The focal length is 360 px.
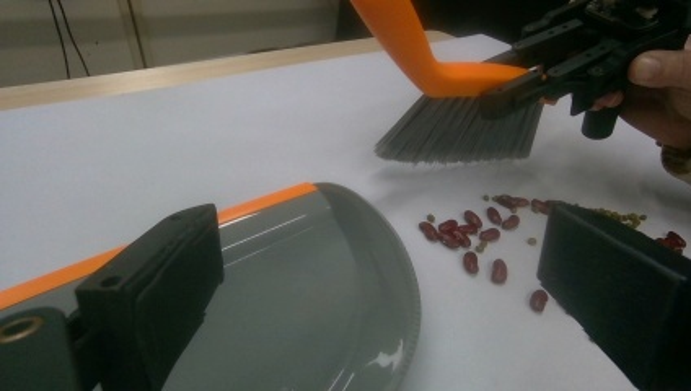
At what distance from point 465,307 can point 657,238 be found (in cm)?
18.3

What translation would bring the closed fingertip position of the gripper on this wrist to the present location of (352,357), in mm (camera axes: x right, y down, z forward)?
(-6, 69, 53)

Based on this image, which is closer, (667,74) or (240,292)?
(240,292)

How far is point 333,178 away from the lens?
0.889ft

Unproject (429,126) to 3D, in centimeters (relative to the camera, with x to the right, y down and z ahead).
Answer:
(6.0, -5.0, 25.4)

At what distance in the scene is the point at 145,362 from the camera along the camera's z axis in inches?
2.40

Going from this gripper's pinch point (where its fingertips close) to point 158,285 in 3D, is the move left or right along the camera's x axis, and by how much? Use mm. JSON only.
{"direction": "left", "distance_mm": 44}

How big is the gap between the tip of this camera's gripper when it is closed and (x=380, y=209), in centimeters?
13.7

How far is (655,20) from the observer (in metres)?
0.22

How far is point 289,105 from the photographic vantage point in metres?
0.35

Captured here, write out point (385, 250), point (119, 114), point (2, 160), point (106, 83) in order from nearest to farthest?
point (385, 250), point (2, 160), point (119, 114), point (106, 83)

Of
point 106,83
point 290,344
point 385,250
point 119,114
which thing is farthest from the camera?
point 106,83

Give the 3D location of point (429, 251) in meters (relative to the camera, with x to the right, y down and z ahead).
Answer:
(0.053, 0.035, 0.225)

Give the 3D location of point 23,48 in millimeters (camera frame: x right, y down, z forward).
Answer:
(-935, -429, 1021)

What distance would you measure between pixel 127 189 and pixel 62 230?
0.04 meters

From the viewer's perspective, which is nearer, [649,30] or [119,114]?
[649,30]

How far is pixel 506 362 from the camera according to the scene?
0.17 metres

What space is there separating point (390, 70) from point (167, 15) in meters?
1.18

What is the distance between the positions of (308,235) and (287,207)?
0.084ft

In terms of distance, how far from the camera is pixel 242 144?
290 millimetres

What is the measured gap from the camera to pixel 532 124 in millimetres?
272

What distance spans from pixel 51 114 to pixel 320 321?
0.28 metres

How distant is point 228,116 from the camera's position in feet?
1.05

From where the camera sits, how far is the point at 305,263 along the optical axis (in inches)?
7.94

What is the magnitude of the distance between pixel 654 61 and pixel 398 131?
6.10 inches

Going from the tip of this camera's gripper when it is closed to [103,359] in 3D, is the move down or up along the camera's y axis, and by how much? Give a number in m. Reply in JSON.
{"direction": "down", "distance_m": 0.020}

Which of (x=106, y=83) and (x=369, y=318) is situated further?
(x=106, y=83)
